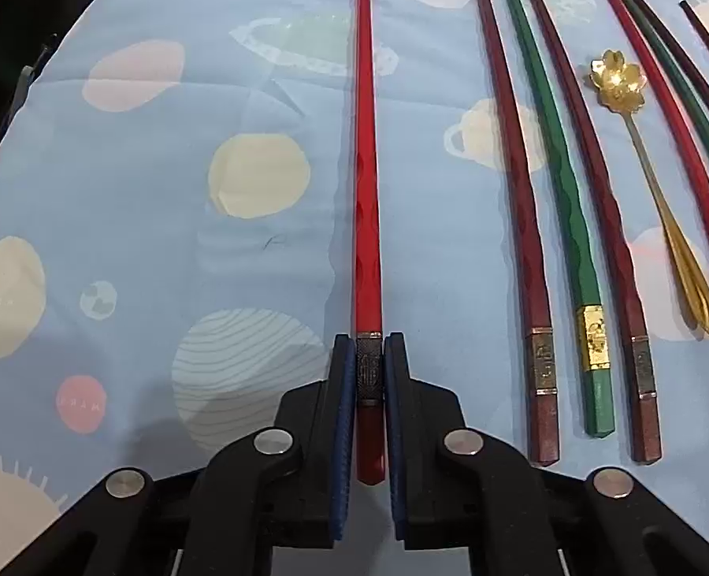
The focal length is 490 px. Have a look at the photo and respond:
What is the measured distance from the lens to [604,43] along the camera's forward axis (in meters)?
0.180

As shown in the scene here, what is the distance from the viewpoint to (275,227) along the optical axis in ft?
0.499

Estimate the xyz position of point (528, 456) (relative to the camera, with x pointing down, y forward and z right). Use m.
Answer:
(0.050, 0.127, 0.049)

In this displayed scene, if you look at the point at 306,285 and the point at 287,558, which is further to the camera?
the point at 306,285

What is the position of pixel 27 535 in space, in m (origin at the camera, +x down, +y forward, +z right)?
(0.085, 0.117, -0.106)

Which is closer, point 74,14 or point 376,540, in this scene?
point 376,540

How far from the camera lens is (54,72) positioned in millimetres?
183

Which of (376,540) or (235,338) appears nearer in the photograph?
(376,540)

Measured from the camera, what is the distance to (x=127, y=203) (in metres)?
0.157

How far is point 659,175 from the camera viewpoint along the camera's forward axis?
0.156 metres

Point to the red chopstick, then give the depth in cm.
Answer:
(365,183), 15.3 cm

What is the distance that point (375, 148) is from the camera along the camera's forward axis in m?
0.161

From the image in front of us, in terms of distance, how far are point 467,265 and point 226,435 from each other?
8.8cm

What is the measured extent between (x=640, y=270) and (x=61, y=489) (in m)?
0.201

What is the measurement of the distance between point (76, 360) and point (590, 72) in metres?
0.225

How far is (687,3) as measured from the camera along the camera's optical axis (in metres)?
0.189

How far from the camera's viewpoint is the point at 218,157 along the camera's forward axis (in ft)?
0.531
